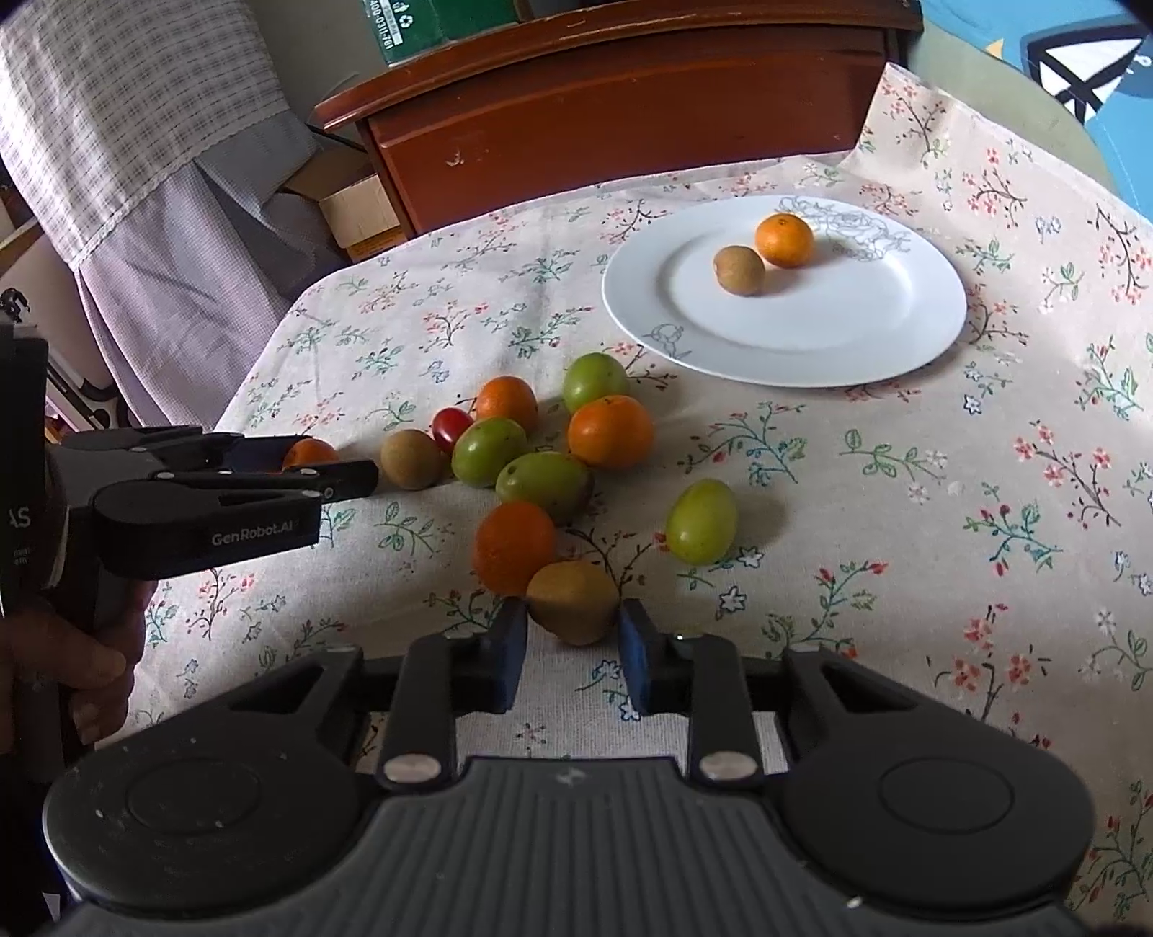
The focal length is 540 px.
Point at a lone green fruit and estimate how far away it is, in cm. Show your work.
Location: (701, 521)
Endpoints: (684, 563), (724, 483)
Size in the image = √((724 − 684)² + (563 − 483)²) = 89 px
Real size ≈ 3.0 cm
Distance from the camera = focal length × real size ÷ size in the image = 540 × 3.0 ÷ 89 = 18.2 cm
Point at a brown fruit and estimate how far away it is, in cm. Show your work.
Location: (573, 600)
Endpoints: (549, 632), (600, 569)
Size in the image = √((600 − 549)² + (632 − 569)²) = 81 px
Real size ≈ 2.3 cm
Distance from the camera = focal length × real size ÷ size in the image = 540 × 2.3 ÷ 81 = 15.3 cm
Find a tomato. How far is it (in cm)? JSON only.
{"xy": [450, 429], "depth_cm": 24.1}
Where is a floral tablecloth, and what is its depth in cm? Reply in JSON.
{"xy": [937, 541], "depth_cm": 15.6}
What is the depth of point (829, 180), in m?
0.33
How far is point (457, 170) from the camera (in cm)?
39.0
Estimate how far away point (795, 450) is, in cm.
19.9
